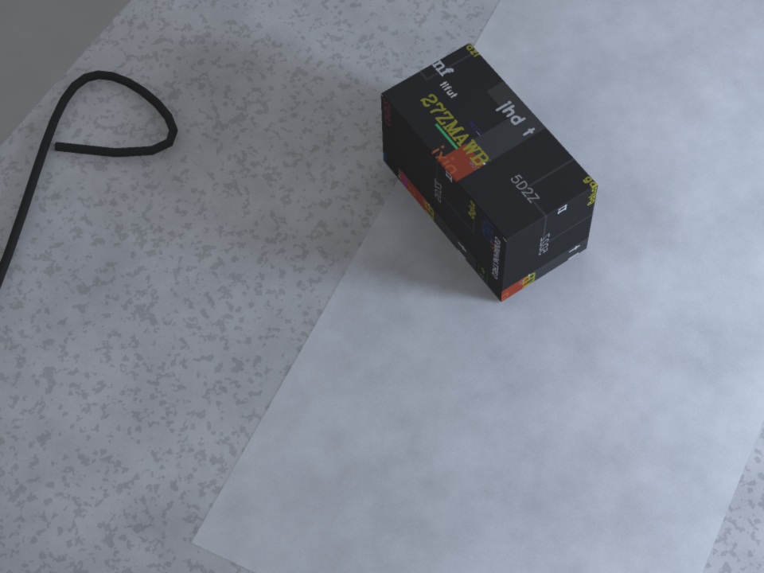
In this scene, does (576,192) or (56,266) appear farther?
(56,266)

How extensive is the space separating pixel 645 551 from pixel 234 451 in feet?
0.793

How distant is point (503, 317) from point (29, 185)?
1.028ft

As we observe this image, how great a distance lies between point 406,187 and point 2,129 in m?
1.293

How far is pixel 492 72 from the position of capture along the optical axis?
954 millimetres

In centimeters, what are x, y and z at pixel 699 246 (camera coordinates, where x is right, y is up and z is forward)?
(19.7, 2.5, 97.8)

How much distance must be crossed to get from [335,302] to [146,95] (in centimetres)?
19.9

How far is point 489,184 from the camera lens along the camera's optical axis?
3.004 ft

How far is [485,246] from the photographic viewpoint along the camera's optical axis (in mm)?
933

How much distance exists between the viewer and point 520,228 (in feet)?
2.955

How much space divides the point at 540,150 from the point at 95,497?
1.076 ft

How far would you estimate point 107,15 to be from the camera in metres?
2.260

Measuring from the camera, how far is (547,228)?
0.919 meters

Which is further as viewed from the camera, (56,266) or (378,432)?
(56,266)

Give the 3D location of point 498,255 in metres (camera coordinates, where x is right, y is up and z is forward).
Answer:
(0.068, 0.018, 0.921)

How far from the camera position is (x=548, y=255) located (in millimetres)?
950

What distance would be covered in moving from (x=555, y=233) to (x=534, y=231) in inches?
1.03

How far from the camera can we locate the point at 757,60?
41.20 inches

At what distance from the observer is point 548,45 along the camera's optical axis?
1.056 meters

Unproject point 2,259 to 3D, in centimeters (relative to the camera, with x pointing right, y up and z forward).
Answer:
(-23.5, 1.7, 97.8)
